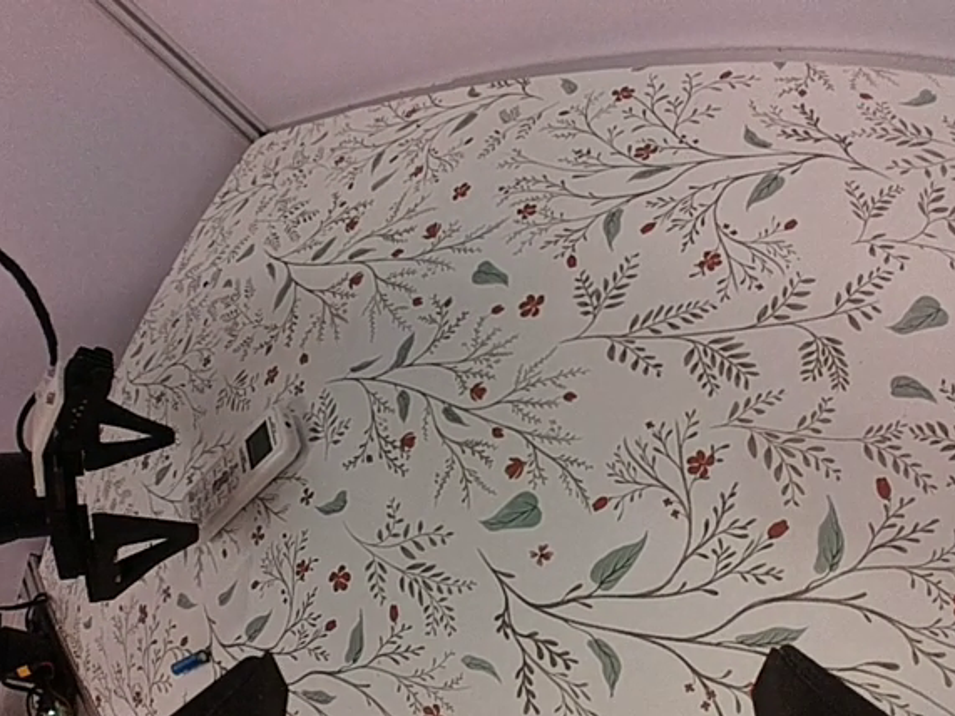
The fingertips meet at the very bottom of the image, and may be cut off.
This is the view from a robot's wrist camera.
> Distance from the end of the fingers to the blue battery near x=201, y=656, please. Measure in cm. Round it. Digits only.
37
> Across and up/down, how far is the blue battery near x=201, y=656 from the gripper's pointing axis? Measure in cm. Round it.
left by 23, down by 23
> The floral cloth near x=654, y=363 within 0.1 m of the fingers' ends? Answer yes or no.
no
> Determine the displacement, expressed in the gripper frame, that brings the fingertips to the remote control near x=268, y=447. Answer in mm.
left by 170, down by 102, forward by 266
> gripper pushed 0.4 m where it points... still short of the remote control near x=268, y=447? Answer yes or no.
no
